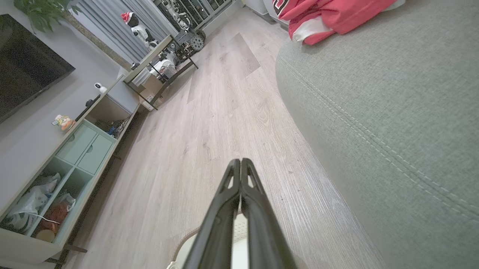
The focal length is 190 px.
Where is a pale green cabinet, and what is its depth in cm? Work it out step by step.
Pixel: (79, 146)
Edge pixels: (69, 139), (83, 150)
Size in pixels = √((83 − 69)² + (150 − 139)²) = 18 px
Actual size ≈ 13.4 cm
Depth = focal length × actual size ÷ size in pixels = 190 × 13.4 ÷ 18 = 141.4 cm
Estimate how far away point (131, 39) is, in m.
3.16
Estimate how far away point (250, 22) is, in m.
2.22
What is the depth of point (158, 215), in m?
0.95
